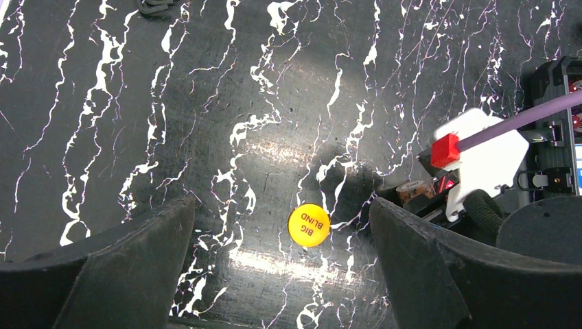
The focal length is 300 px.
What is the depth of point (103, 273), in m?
0.076
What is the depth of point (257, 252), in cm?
32.9
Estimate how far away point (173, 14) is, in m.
0.322
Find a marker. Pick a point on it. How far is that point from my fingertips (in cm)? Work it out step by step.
Where the fingertips would meet: at (280, 202), depth ≈ 14.9 cm
Marker: at (308, 224), depth ≈ 33.9 cm
Forward = object depth − fingertip depth = 33.9 − 14.9 = 19.0 cm
Right of the fingertips ≈ 2.9 cm
Down from the fingertips ≈ 4.8 cm
Straight-line distance = √(forward² + right² + down²) = √(19.0² + 2.9² + 4.8²) = 19.8 cm
